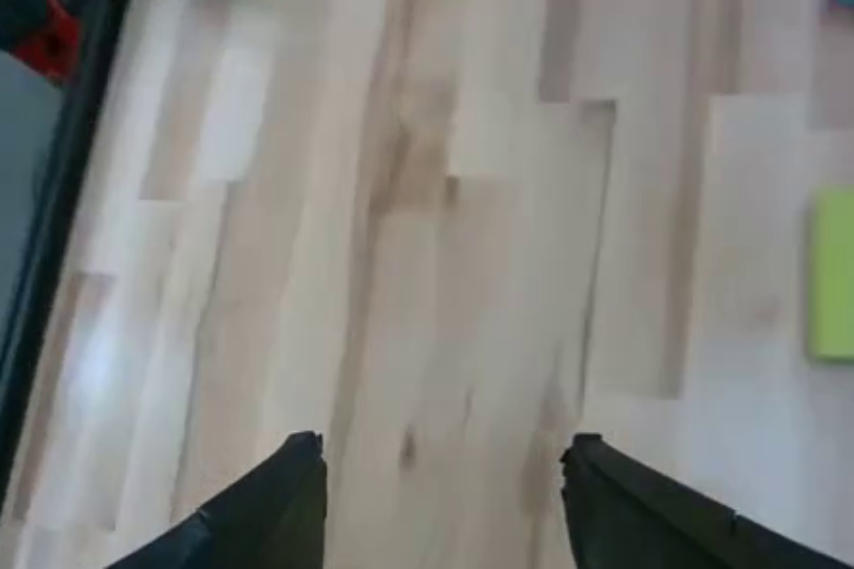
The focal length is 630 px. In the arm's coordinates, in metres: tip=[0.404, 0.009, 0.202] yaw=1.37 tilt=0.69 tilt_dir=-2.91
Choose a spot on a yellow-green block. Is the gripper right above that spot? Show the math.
Yellow-green block: at (849, 223)
Spot straight below the gripper: (554, 498)
Error right in the picture: about 0.135 m
Error up in the picture: about 0.112 m
Picture right, in the arm's axes = (cos(yaw), sin(yaw)) = (cos(1.37), sin(1.37)) = (0.199, 0.980)
Picture up, in the arm's axes = (-sin(yaw), cos(yaw)) = (-0.980, 0.199)
Move = error right * picture right + error up * picture up = 0.135 * (0.199, 0.980) + 0.112 * (-0.980, 0.199) = (-0.083, 0.155) m
Goal = tip + move = (0.404, 0.009) + (-0.083, 0.155) = (0.321, 0.164) m
Distance to move = sqrt((-0.083)^2 + 0.155^2) = 0.176 m
Lined up (within 0.02 m)? 0.176 >= 0.02, so no
